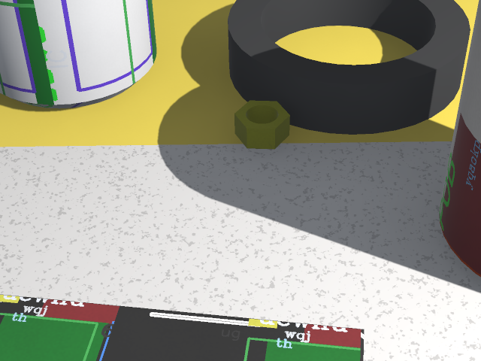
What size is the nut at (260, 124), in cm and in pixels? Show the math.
Actual size ≈ 2.2 cm
Opposite edges: (234, 124), (288, 124)
Size in the image = 288 − 234 = 54 px
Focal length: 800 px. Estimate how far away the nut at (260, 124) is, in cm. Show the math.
Depth = focal length × actual size / size in the image = 800 × 2.2 / 54 = 32.6 cm
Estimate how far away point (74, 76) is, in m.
0.326
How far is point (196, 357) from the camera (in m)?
0.183
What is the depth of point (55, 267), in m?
0.269
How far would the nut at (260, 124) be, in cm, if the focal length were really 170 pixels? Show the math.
Depth = focal length × actual size / size in the image = 170 × 2.2 / 54 = 6.9 cm
